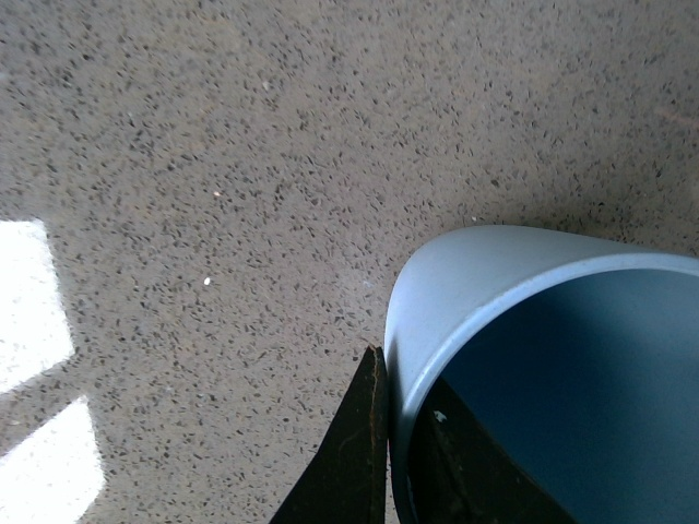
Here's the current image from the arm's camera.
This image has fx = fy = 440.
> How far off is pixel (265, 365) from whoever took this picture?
About 19.0 cm
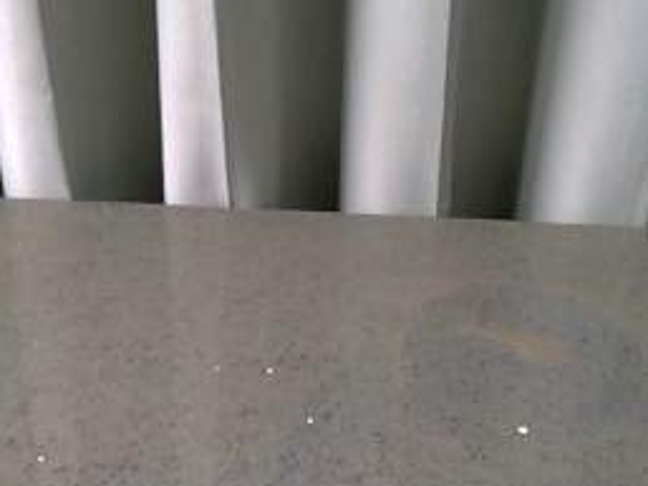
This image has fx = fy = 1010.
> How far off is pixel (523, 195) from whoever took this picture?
About 77.2 cm
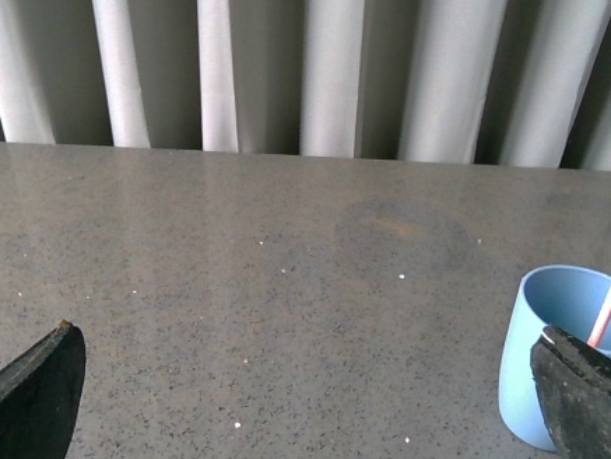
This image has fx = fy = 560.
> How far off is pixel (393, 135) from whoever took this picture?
About 76.5 cm
